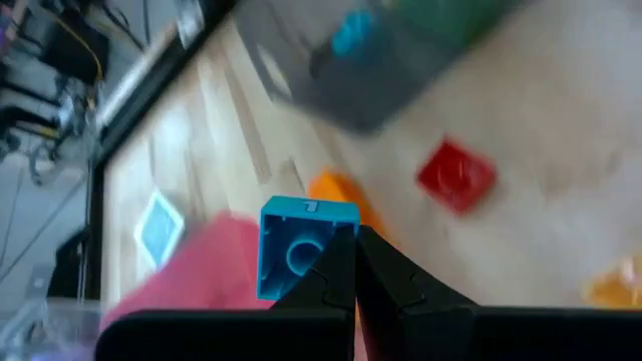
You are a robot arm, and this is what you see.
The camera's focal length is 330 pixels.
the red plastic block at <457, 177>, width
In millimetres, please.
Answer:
roughly 34 mm
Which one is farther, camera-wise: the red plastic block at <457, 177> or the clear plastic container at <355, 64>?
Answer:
the clear plastic container
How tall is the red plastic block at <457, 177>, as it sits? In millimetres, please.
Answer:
roughly 21 mm
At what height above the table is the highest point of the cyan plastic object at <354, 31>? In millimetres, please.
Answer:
roughly 23 mm
